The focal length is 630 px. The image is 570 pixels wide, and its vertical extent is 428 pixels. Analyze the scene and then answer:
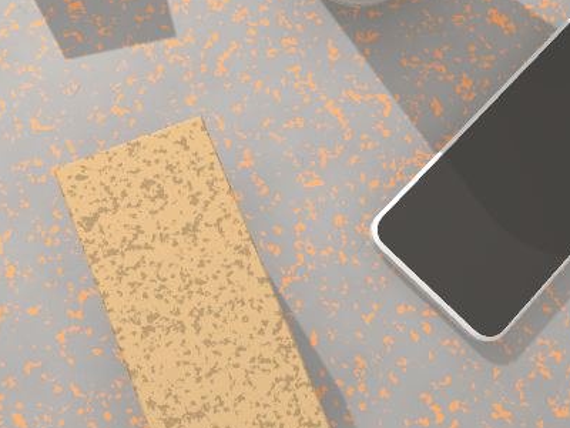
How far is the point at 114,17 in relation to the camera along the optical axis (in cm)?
30.9

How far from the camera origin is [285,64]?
0.312 meters

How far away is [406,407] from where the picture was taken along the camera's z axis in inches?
10.97

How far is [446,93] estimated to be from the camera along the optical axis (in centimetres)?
31.7

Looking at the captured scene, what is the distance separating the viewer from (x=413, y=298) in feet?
0.954

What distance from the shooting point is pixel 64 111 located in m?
0.294

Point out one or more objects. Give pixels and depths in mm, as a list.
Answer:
- phone [529, 179]: 302 mm
- box [198, 325]: 212 mm

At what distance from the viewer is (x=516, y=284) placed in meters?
0.289
